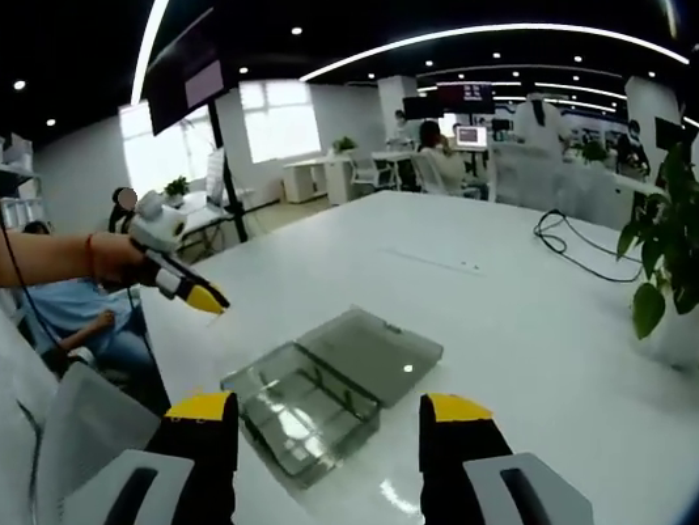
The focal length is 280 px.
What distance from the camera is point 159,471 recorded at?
0.042 metres

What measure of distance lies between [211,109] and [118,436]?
3.609 feet

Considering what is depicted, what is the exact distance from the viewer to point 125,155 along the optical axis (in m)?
3.277

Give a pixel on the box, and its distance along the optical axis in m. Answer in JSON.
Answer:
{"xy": [329, 377], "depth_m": 0.306}

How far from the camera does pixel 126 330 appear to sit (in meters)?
0.883

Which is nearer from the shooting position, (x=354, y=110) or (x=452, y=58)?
(x=452, y=58)

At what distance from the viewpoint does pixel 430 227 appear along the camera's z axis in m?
0.812

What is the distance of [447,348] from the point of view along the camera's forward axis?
1.169 ft

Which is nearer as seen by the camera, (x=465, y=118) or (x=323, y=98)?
(x=465, y=118)

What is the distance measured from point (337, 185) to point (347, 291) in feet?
12.322

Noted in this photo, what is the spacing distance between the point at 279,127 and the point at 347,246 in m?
5.226

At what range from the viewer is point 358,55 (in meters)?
4.049

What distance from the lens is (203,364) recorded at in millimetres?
377

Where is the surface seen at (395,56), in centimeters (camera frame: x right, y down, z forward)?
(99.9, -408.5, 435.8)

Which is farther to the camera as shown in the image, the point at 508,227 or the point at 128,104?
the point at 128,104

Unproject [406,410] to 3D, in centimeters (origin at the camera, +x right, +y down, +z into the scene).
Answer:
(6.7, 16.6, 27.8)

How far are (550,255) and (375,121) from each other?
697.4 centimetres

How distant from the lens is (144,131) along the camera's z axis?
11.163 ft
